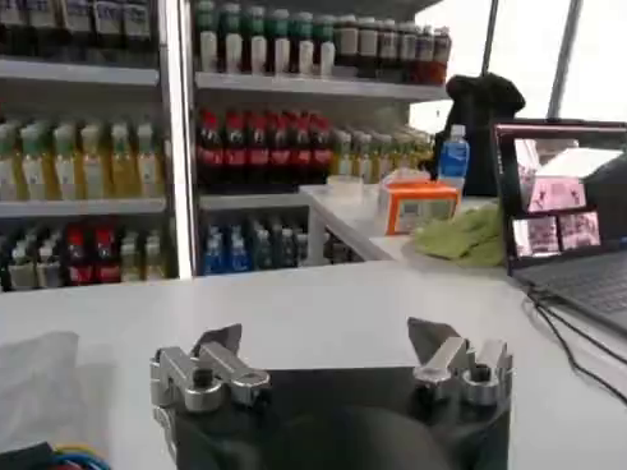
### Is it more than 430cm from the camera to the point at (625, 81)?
No.

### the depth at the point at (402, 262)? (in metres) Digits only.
0.692

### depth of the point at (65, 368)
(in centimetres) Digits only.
35.3

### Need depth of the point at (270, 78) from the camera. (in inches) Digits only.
50.7

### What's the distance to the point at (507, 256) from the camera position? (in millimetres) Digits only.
649

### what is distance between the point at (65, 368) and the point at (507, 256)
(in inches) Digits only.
23.4

